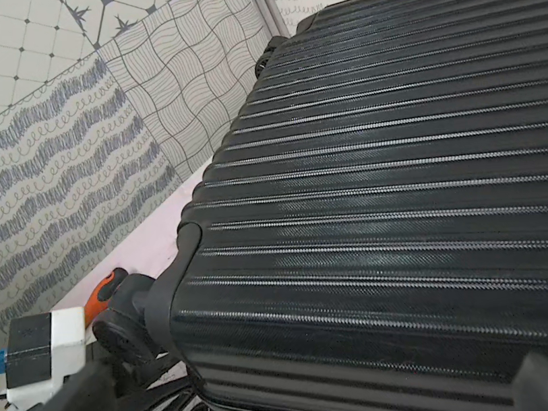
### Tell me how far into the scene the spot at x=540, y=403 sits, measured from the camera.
88 millimetres

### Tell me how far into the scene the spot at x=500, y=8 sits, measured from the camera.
347 millimetres

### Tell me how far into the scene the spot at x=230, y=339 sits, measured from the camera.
261 millimetres

